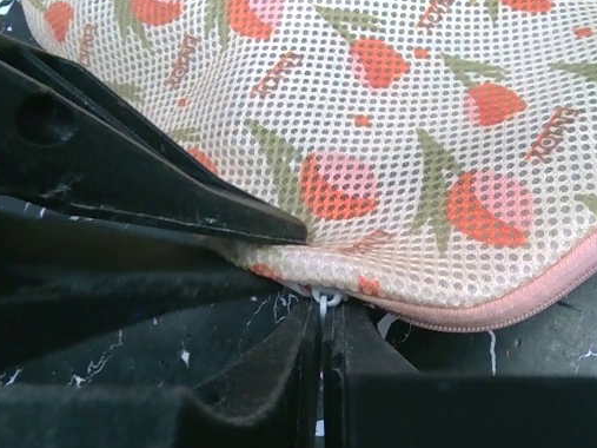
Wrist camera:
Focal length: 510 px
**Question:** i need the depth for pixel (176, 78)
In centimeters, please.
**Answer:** 19.4 cm

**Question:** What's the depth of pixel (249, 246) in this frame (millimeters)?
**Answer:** 136 mm

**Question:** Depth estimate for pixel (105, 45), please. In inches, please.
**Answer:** 8.1 in

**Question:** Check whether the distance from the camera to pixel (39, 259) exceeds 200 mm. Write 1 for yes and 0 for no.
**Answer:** 0

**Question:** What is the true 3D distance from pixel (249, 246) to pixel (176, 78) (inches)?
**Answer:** 3.5 in

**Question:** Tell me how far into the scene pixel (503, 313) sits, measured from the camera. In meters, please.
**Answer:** 0.116 m

